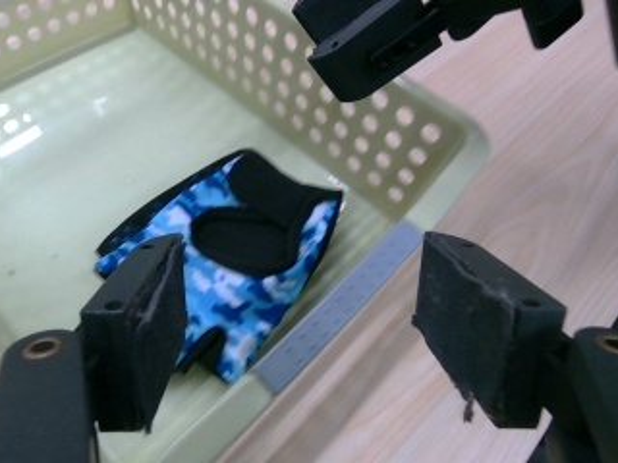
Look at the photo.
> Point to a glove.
<248, 255>
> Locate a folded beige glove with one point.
I don't see the folded beige glove anywhere in the frame.
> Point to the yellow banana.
I can't see the yellow banana here.
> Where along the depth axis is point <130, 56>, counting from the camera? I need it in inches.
11.8in
